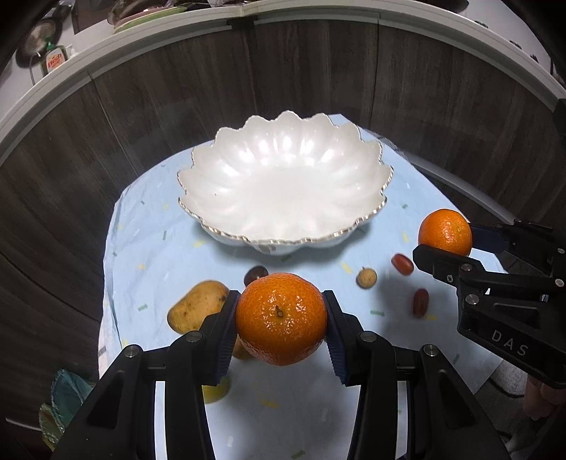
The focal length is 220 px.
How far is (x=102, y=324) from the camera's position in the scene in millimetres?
208

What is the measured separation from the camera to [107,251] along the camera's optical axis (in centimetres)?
27.3

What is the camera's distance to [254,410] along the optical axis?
0.517ft

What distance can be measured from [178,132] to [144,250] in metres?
0.356

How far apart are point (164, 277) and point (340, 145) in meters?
0.329

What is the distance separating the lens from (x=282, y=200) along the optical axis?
302mm

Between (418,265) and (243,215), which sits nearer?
(418,265)

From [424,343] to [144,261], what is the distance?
36.3 centimetres

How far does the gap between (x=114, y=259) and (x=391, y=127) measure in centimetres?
62.8

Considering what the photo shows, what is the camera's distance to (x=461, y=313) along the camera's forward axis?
74 millimetres

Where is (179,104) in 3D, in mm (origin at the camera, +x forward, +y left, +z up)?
(418, 252, 337)

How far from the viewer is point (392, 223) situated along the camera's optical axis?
269 millimetres

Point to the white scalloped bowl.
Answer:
[283, 241]

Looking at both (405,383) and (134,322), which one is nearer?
(405,383)

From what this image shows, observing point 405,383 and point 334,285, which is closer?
point 405,383

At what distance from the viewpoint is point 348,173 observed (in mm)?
311

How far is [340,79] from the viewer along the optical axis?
1.341ft

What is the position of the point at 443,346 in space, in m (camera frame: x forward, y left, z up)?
(0.166, -0.177, -0.115)
